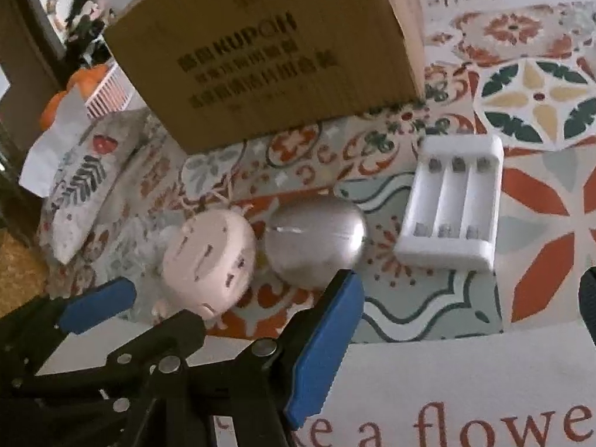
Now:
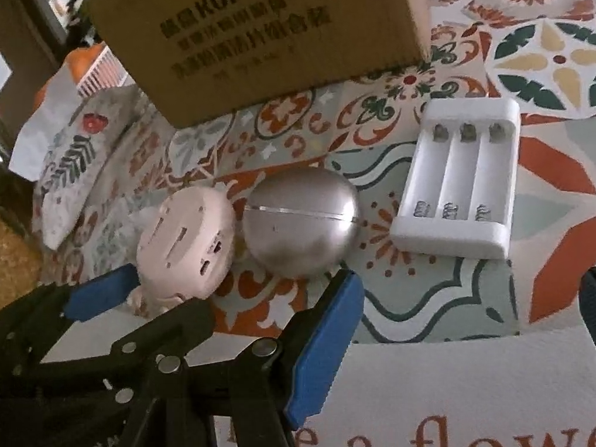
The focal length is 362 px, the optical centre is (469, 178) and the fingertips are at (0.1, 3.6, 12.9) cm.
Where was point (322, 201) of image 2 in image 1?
[333, 223]
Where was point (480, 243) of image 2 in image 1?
[470, 257]
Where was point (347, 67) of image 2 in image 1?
[351, 104]
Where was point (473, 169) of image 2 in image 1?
[463, 196]
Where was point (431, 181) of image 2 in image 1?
[428, 206]
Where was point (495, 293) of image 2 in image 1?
[482, 299]
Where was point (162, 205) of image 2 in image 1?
[185, 226]
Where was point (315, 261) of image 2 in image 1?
[330, 274]
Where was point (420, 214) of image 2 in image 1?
[418, 234]
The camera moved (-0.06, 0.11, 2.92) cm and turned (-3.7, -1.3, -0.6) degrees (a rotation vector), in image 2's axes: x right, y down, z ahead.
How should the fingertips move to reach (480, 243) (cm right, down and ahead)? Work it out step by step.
Match in image 1: (470, 257)
Lens distortion: small
With the camera's turn undone = (470, 257) rotated by (3.7, 1.3, 0.6) degrees = (477, 233)
Shift in y = 233 - 243 = -10 px
Pixels from centre = 233 - 178 = 55 px
Depth = (focal length × move down - pixels from centre × move ahead) / shift = (362 × 0.11 - 55 × 2.92) / (-10) = (39.82 - 160.6) / (-10) = -120.78 / (-10) = 12.1 cm
Right of the camera = (x - centre x) × depth / focal length = (480 - 469) × 12.1 / 362 = 0.4 cm
Down from the camera = (y - centre y) × depth / focal length = (243 - 178) × 12.1 / 362 = 2.2 cm
From the fingertips = (right, down, depth) - fingertips = (0.4, 2.2, 12.1) - (0.1, 3.6, 12.9) = (0.3, -1.4, -0.8) cm
Would the fingertips close on that exact spot? maybe
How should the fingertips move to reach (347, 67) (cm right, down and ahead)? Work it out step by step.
Match in image 1: (351, 104)
Lens distortion: too large to triangulate
Estimated depth ≈ 21.0 cm
Right of the camera ≈ -7.7 cm
Down from the camera ≈ -6.9 cm
From the fingertips = (right, down, depth) - fingertips = (-7.7, -6.9, 21.0) - (0.1, 3.6, 12.9) = (-7.8, -10.5, 8.1) cm
Would the fingertips close on that exact spot? no
